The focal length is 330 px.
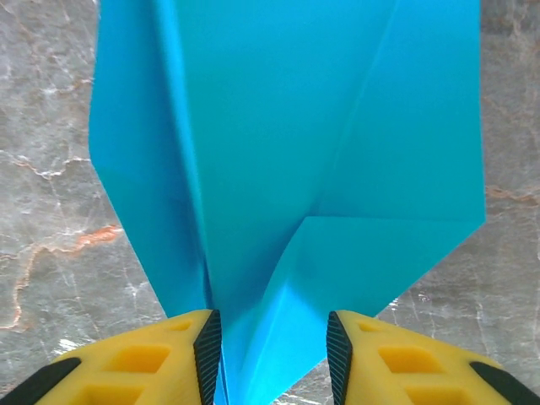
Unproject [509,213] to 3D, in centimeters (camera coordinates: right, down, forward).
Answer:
(7.3, 0.4, 10.1)

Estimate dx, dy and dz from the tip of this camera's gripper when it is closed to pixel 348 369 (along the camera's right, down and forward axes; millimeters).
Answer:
(16, 1, -24)

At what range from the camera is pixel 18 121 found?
0.414 feet

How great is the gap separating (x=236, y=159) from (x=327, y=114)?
0.102 feet

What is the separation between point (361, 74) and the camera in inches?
3.65

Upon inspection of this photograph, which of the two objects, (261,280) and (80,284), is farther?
(80,284)

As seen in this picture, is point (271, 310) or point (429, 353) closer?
point (429, 353)

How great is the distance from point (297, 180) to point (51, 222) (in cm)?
10.5

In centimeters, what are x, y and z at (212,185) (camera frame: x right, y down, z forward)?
(-2.0, -0.5, 10.7)

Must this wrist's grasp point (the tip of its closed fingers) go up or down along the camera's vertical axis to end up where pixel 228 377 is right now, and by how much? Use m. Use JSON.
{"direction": "down", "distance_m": 0.028}

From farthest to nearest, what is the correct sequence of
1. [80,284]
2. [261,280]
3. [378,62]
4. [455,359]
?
[80,284], [261,280], [378,62], [455,359]

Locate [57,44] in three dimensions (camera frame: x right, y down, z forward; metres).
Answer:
(-0.077, -0.055, 0.116)

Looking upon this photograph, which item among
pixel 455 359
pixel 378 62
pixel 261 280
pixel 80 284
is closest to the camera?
pixel 455 359

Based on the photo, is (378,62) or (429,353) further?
(378,62)

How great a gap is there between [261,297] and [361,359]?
53mm

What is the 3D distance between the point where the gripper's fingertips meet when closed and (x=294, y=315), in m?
0.02

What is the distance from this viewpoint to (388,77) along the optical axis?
0.299 ft

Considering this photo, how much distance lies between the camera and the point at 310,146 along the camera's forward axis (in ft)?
0.33

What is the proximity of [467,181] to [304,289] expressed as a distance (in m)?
0.06

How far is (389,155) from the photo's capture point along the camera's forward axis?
96mm

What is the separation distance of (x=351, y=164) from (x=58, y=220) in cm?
11.8

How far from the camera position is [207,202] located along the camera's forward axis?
108 mm

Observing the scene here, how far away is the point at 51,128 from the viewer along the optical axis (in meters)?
0.12

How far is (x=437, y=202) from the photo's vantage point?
0.318 feet

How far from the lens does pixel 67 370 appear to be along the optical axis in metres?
0.06

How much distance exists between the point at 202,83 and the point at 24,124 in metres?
0.08

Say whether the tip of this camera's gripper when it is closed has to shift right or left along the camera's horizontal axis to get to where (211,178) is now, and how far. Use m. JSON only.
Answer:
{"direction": "left", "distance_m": 0.020}
